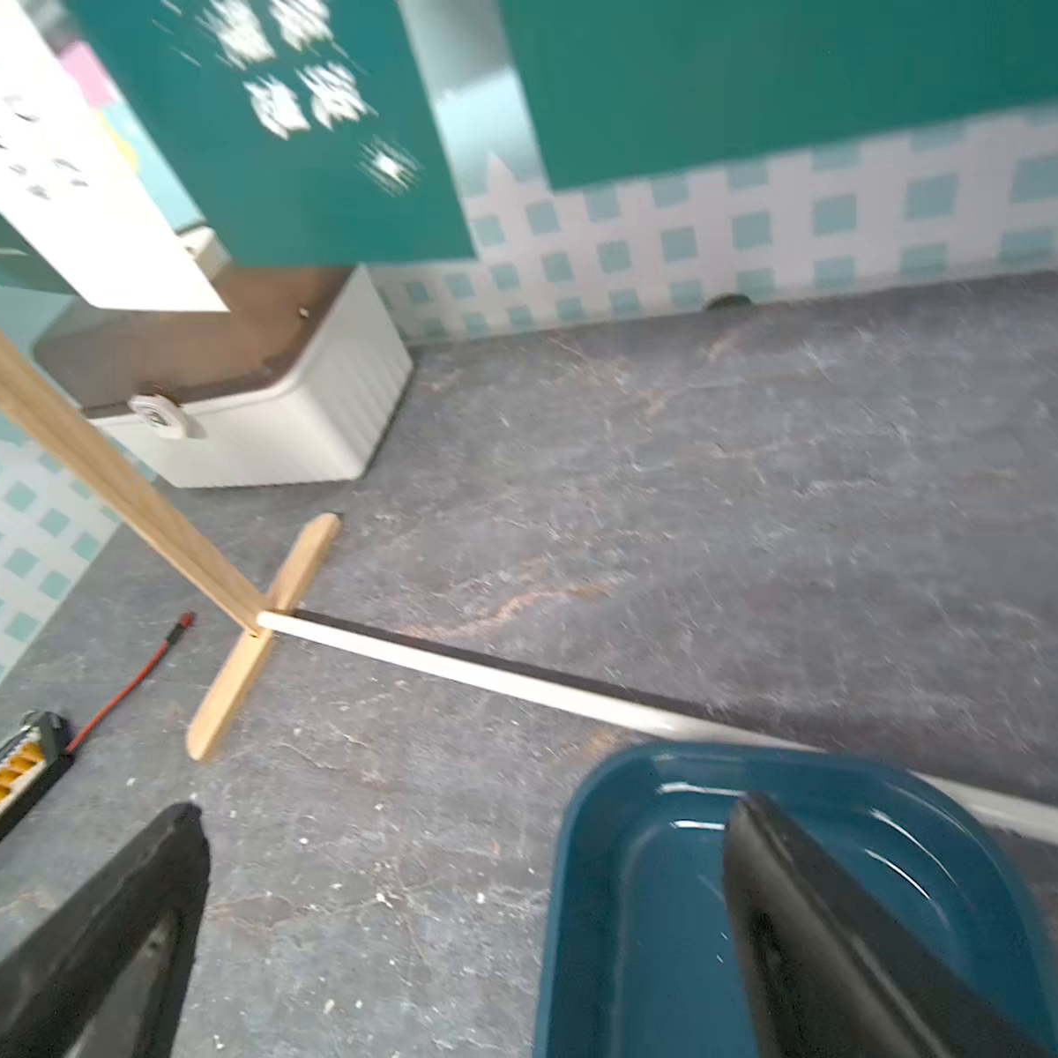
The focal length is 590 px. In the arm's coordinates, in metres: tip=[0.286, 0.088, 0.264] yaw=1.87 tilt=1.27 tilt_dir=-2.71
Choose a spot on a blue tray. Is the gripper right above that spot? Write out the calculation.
Blue tray: at (643, 989)
Where the gripper would land: (701, 1038)
Error right in the picture ≈ -0.021 m
Error up in the picture ≈ 0.017 m
Picture right, in the arm's axes = (cos(yaw), sin(yaw)) = (cos(1.87), sin(1.87)) = (-0.295, 0.956)
Picture up, in the arm's axes = (-sin(yaw), cos(yaw)) = (-0.956, -0.295)
Move = error right × picture right + error up × picture up = -0.021 × (-0.295, 0.956) + 0.017 × (-0.956, -0.295) = (-0.010, -0.025) m
New position = tip + move = (0.286, 0.088) + (-0.010, -0.025) = (0.276, 0.063) m
Length of the move = √((-0.010)² + (-0.025)²) = 0.027 m
Lined up (within 0.02 m)? 0.027 ≥ 0.02, so no
